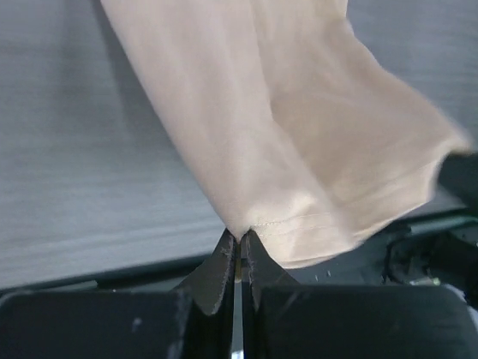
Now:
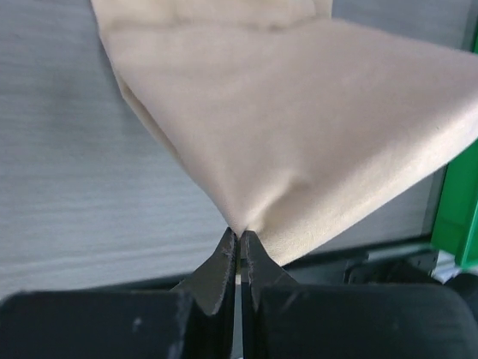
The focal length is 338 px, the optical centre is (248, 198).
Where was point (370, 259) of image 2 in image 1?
[413, 232]
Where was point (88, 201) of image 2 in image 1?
[117, 169]
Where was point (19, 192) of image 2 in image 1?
[42, 159]
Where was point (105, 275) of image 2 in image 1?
[138, 250]
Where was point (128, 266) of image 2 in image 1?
[161, 239]
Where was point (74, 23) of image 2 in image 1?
out of view
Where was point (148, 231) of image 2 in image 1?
[182, 202]
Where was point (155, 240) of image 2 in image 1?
[189, 211]
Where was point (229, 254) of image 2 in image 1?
on the gripper
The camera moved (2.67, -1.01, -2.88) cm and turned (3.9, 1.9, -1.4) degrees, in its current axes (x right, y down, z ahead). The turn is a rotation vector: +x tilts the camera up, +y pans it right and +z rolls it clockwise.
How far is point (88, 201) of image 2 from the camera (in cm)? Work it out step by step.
In image 1: (117, 169)
Lens distortion: small
With the camera's turn undone = (117, 169) rotated by (-3.9, -1.9, 1.4) degrees = (105, 188)
Parallax in x = 105 - 88 = 17 px
Pixels from centre = 105 - 248 = -143 px
Depth = (focal length * move right - pixels from centre * move ahead) / parallax = (338 * 2.67 - (-143) * (-2.88)) / 17 = (902.46 - 411.84) / 17 = 490.62 / 17 = 28.9 cm
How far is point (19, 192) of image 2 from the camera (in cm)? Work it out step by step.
In image 1: (42, 159)
Lens distortion: small
With the camera's turn undone = (42, 159) rotated by (-3.9, -1.9, 1.4) degrees = (28, 176)
Parallax in y = 176 - 192 = -16 px
Pixels from centre = 176 - 198 = -22 px
Depth = (focal length * move down - pixels from centre * move ahead) / parallax = (338 * (-1.01) - (-22) * (-2.88)) / (-16) = (-341.38 - 63.36) / (-16) = -404.74 / (-16) = 25.3 cm
